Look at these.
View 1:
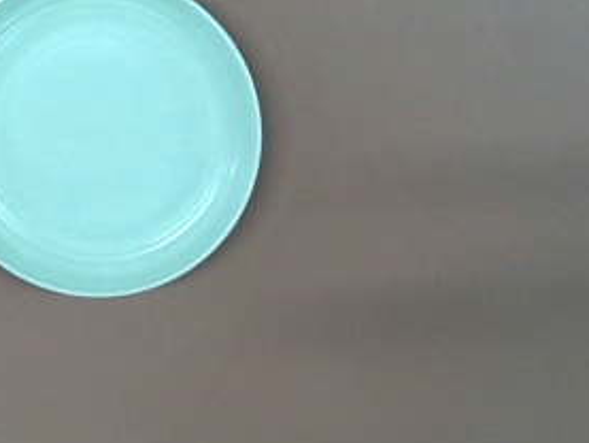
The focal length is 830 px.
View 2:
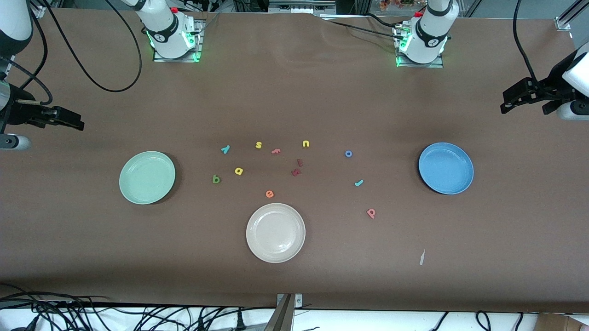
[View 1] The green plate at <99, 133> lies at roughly 50.2 cm from the camera.
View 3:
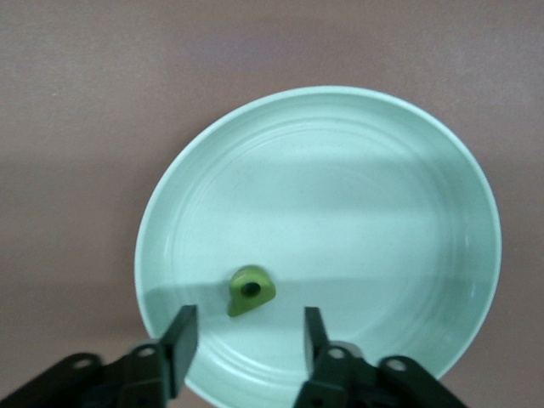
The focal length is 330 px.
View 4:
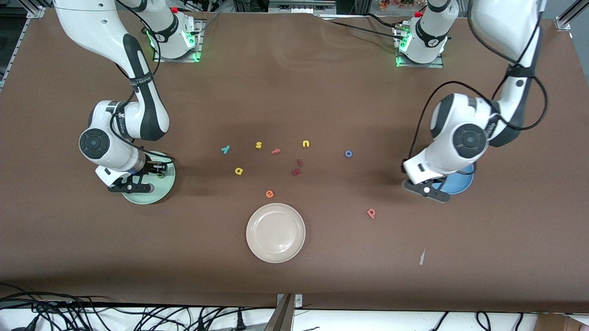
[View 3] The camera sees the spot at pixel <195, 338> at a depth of 15.5 cm.
